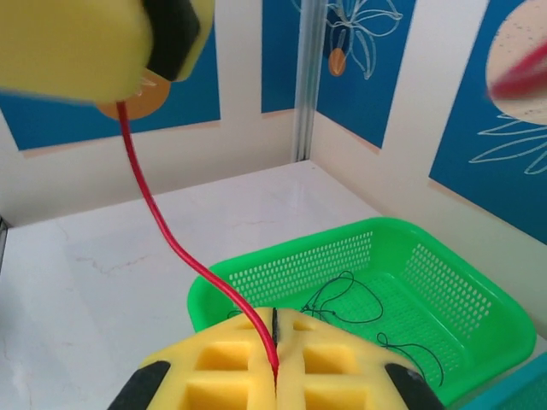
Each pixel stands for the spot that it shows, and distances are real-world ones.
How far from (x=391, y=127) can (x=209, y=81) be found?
40.0cm

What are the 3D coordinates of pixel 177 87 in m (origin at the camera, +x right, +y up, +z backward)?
(-0.202, 0.251, -0.715)

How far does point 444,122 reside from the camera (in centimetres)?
55.4

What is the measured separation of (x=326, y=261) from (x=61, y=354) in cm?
39.1

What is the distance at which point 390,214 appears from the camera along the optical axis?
2.346 ft

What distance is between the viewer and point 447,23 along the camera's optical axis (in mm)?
508

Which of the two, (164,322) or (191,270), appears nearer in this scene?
(164,322)

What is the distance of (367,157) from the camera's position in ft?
2.427

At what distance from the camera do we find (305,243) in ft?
1.609

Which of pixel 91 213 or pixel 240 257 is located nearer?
pixel 240 257

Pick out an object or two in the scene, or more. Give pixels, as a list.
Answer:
- red cable [158, 219]

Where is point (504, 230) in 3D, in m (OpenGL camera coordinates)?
(0.352, -0.038, -0.503)

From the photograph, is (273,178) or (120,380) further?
(273,178)

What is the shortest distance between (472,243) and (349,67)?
0.432 meters

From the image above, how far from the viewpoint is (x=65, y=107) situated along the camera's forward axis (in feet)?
2.084

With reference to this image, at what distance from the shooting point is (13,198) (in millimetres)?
679

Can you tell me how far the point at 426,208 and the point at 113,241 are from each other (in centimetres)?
59.1

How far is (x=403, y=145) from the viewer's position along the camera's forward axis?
641 millimetres
